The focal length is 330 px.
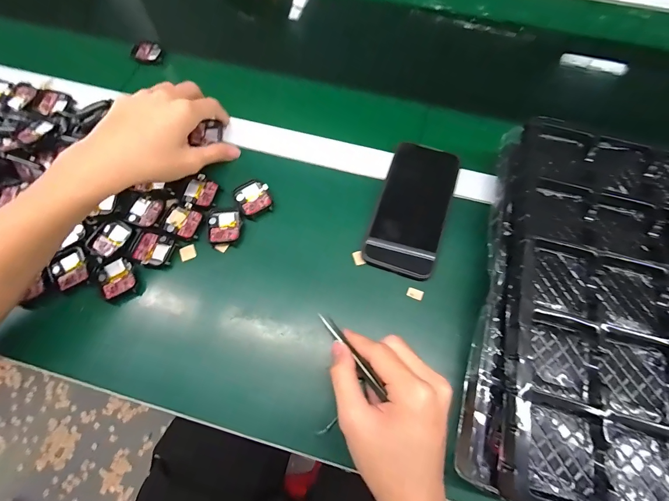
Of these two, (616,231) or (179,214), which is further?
(179,214)

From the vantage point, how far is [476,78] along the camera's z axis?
1.886 ft

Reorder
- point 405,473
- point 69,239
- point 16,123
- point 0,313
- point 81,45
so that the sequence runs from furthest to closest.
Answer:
point 81,45
point 16,123
point 69,239
point 0,313
point 405,473

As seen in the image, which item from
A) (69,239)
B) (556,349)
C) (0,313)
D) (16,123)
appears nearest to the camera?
(556,349)

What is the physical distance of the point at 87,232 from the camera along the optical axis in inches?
14.03

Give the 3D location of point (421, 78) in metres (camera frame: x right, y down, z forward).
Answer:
(0.161, -0.318, 0.606)

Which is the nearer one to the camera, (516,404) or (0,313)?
(516,404)

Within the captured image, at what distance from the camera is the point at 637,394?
0.254 metres

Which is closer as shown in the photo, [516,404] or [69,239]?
[516,404]

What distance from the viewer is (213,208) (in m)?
0.369

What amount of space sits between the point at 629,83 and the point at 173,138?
2.670 ft

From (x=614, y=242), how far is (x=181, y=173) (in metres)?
0.430

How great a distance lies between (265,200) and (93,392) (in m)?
1.010

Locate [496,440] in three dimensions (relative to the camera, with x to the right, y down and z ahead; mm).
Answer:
(121, 143, 245)

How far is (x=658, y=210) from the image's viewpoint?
0.303m

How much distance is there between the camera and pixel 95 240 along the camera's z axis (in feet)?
1.163

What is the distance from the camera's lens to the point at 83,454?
0.916 meters

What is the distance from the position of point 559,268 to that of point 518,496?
180 mm

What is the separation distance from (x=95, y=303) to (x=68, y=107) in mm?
279

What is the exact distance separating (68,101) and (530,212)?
56.8cm

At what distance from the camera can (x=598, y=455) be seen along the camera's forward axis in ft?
0.771

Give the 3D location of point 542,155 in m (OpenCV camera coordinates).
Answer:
(0.213, -0.097, 0.334)

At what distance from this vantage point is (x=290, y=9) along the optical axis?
3.681ft
